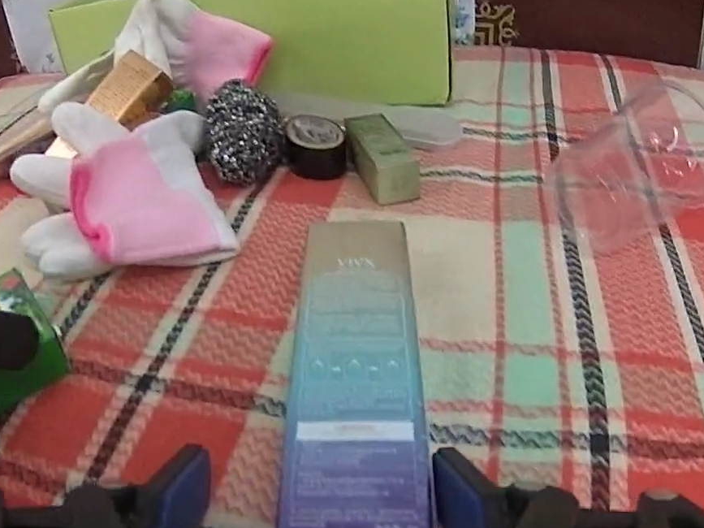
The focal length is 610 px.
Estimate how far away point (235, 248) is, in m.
0.261
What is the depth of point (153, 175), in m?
0.259
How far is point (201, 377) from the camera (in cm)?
21.1
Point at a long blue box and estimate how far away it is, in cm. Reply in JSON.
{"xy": [357, 409], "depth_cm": 16.6}
